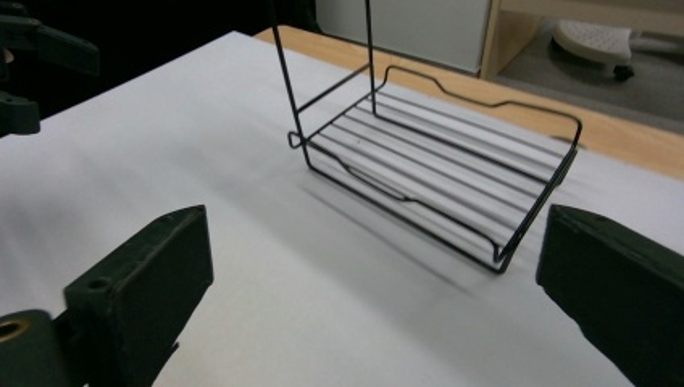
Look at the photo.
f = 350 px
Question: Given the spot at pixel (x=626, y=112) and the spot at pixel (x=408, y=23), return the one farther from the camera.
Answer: the spot at pixel (x=408, y=23)

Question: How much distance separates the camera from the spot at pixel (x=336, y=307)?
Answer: 0.25 m

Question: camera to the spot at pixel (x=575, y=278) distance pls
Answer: 0.08 m

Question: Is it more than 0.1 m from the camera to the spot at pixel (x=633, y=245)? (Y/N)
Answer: N

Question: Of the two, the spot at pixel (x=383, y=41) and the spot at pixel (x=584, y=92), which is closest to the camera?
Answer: the spot at pixel (x=584, y=92)

